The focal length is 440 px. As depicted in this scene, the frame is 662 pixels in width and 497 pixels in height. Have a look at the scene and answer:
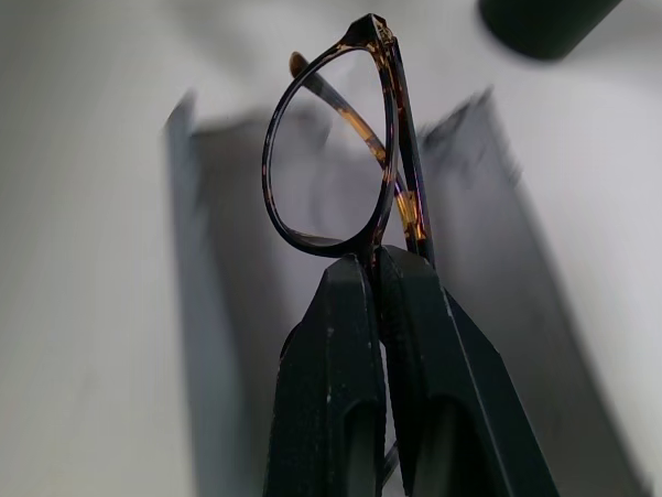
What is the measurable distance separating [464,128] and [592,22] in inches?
3.77

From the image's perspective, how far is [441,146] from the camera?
7.64 inches

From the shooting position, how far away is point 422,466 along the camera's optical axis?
2.51 inches

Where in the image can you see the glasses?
(333, 155)

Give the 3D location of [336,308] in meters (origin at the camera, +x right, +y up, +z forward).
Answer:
(0.001, -0.010, 0.071)

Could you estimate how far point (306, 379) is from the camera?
61 millimetres

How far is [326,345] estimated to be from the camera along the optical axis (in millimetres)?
65

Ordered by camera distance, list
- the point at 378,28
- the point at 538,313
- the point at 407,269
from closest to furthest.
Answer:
the point at 407,269 < the point at 378,28 < the point at 538,313

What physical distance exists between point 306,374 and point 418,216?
5.2 cm

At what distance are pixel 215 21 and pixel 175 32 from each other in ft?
0.07

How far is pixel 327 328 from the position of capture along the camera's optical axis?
67mm

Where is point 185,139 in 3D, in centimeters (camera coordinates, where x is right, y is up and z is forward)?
(-5.6, 4.2, 16.7)

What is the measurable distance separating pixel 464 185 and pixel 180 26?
149 millimetres

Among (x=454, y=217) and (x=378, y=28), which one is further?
(x=454, y=217)

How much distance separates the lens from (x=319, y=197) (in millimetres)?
169

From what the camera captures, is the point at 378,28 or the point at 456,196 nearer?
the point at 378,28

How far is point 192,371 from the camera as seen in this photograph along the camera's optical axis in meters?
0.14

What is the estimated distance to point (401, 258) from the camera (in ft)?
0.28
